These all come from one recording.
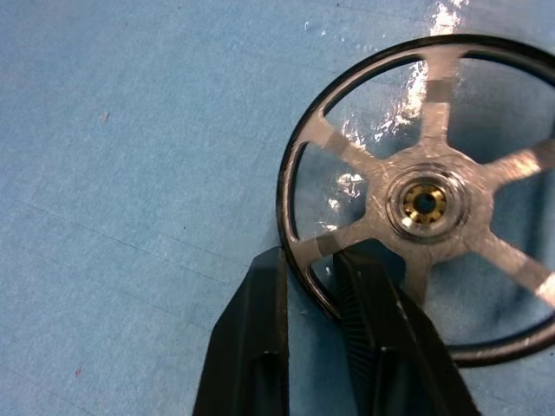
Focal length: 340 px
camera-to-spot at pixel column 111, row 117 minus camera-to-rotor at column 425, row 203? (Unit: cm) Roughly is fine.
Just about 6cm.
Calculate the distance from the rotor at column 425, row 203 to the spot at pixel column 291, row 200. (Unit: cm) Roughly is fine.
It comes to 4cm.
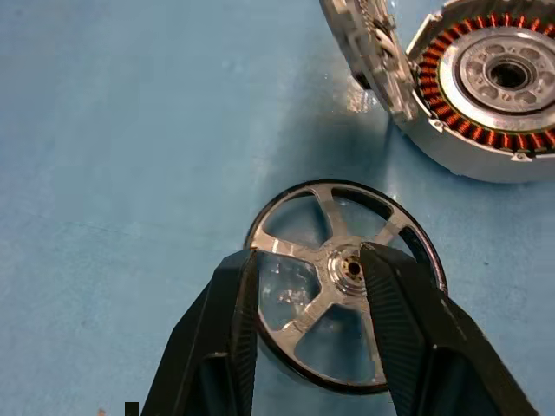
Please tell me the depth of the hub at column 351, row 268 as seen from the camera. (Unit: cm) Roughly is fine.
14cm, roughly.
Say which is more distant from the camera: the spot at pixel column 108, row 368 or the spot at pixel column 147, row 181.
The spot at pixel column 147, row 181 is farther.
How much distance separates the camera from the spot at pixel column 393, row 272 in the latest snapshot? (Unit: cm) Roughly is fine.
Somewhere near 8cm.
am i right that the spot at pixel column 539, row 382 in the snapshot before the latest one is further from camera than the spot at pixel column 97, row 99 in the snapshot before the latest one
No
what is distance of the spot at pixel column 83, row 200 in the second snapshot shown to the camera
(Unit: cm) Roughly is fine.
The spot at pixel column 83, row 200 in the second snapshot shown sits about 17cm away.
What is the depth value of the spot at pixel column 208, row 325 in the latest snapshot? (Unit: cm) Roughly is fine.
7cm.
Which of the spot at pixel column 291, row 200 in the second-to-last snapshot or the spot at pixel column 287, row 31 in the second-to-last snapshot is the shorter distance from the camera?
The spot at pixel column 291, row 200 in the second-to-last snapshot is closer.
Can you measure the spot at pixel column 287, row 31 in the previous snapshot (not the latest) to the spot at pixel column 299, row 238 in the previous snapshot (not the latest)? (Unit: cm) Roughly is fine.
Roughly 9cm.
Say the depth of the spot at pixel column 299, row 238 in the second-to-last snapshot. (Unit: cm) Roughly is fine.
Around 12cm.
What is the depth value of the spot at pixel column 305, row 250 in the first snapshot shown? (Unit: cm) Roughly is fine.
The depth is 10cm.
